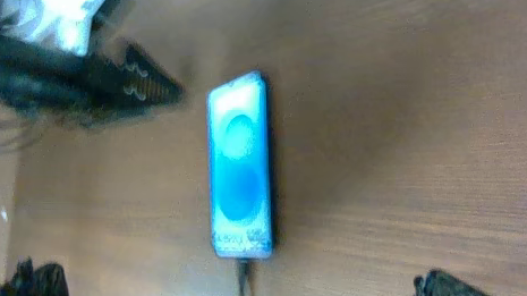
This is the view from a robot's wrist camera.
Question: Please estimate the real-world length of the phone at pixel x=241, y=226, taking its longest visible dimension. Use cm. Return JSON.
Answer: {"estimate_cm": 16.7}

